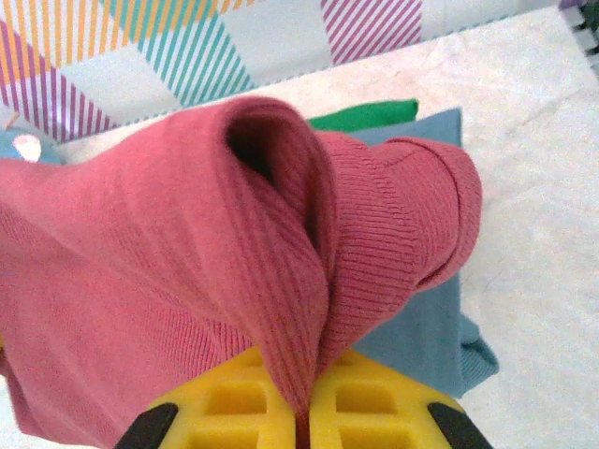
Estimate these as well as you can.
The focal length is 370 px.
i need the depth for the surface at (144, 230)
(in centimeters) 7.2 centimeters.
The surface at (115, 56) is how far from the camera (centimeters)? 34.9 centimeters.
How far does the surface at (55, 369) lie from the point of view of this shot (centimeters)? 16.9 centimeters.
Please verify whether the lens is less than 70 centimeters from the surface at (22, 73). Yes.
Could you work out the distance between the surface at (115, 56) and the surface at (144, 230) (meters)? 0.352 meters.
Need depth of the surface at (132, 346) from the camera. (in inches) 5.1 inches.
